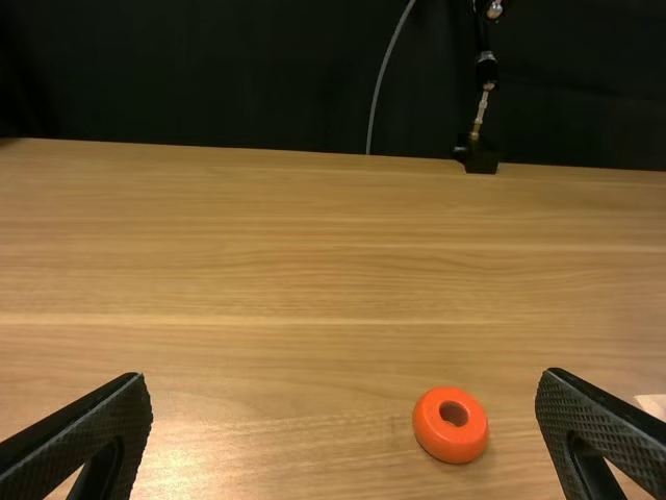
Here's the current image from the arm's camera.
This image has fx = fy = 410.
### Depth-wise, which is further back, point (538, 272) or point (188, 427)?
point (538, 272)

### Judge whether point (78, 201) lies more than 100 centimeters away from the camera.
no

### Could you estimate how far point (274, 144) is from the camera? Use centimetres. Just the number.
69.6

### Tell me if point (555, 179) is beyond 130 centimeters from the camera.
no

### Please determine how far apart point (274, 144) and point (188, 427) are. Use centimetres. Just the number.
54.3

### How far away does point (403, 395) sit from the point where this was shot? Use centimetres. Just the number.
26.4

